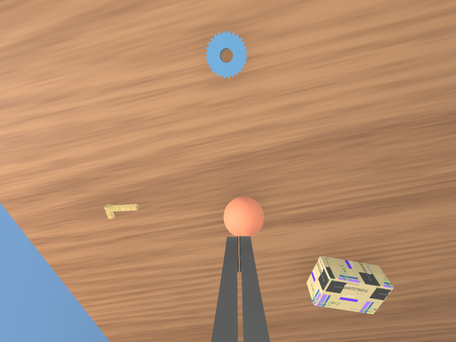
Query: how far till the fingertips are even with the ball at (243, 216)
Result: 5.5 centimetres.
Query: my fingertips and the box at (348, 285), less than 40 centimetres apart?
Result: Yes.
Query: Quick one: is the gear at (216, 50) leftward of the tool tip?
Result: Yes.
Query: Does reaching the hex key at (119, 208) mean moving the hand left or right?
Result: Left.
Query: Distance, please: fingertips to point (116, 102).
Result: 16.7 centimetres.
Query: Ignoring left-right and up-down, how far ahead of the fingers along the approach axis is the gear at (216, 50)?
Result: 7.4 centimetres.
